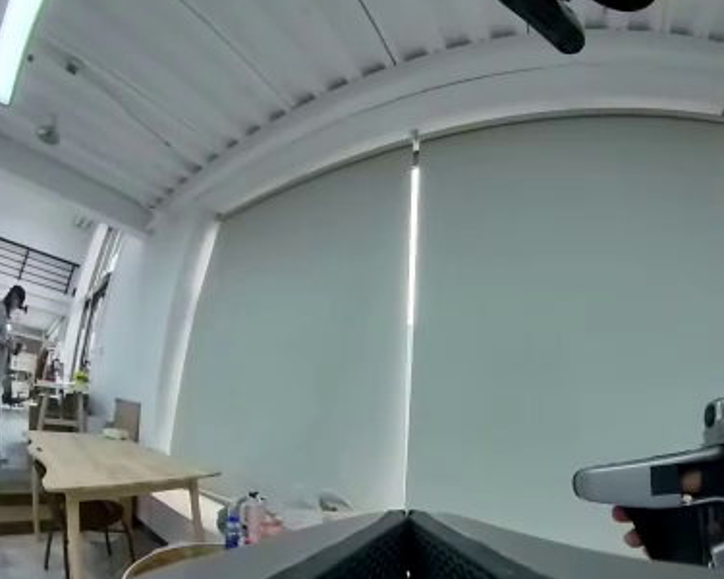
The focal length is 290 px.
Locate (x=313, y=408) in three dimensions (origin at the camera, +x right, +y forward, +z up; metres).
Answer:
(-0.247, 1.336, -0.564)

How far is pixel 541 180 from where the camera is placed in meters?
1.20

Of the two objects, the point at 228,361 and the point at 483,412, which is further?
the point at 228,361

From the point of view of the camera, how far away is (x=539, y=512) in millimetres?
695

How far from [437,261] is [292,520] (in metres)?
1.33

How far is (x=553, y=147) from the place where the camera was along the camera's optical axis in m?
1.24

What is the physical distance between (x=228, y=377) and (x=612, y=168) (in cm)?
235.0

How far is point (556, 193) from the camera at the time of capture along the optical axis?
1.14 metres

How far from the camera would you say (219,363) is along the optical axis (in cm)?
183.2

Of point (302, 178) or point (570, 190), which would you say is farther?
point (302, 178)

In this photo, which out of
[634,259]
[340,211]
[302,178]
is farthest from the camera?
[302,178]

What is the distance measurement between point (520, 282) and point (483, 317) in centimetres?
20.5

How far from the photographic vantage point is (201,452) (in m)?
1.67

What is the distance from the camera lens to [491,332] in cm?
105.1

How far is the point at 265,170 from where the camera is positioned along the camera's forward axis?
2.08 m

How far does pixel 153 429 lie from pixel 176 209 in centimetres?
191.6

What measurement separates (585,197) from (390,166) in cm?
102.3

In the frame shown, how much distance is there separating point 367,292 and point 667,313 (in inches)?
49.92

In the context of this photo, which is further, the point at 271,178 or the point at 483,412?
the point at 271,178

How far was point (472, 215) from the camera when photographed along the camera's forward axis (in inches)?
51.22

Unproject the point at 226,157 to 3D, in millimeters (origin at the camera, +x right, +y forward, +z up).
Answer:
(-1032, 2209, 1040)

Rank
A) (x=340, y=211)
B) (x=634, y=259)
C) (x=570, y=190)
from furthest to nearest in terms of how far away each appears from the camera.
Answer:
(x=340, y=211) > (x=570, y=190) > (x=634, y=259)

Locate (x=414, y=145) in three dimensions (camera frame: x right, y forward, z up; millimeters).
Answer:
(274, 1644, 827)
